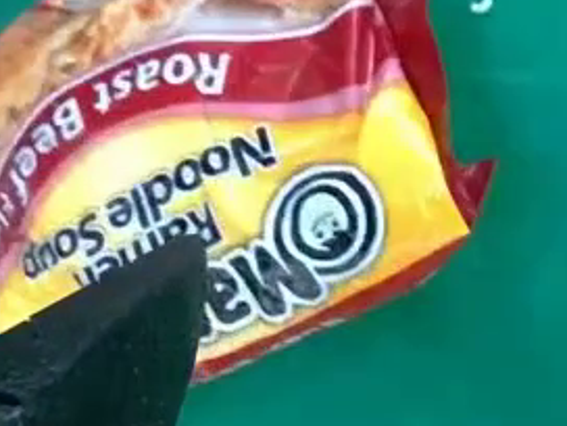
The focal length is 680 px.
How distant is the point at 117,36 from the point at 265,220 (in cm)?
5.7

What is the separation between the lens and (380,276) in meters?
0.12

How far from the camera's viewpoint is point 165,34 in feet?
0.48

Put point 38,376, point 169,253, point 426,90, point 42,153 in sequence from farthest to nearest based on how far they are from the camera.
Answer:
1. point 42,153
2. point 426,90
3. point 169,253
4. point 38,376

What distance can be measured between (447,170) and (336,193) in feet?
0.07

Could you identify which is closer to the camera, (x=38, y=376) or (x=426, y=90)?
(x=38, y=376)

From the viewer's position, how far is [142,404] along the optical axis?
0.09 metres

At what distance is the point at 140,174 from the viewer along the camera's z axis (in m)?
0.14

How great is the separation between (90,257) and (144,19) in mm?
53

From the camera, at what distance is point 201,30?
5.66 inches

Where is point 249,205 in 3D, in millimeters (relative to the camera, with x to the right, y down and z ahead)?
(-6, -2, 132)

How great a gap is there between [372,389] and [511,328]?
3.4cm

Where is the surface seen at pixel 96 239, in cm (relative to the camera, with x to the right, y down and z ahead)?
(-3.8, 0.5, 14.7)

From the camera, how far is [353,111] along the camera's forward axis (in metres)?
0.13

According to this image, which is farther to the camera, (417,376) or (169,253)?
(417,376)

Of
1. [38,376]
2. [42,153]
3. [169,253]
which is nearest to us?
[38,376]

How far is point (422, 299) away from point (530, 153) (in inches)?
1.54

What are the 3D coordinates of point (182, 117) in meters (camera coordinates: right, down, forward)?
(-0.020, -0.019, 0.140)

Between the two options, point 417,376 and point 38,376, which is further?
point 417,376

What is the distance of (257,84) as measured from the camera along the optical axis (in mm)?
135

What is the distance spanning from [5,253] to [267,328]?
6.9cm

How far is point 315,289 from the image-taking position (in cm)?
12.7

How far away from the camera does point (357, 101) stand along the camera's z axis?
12.6 cm
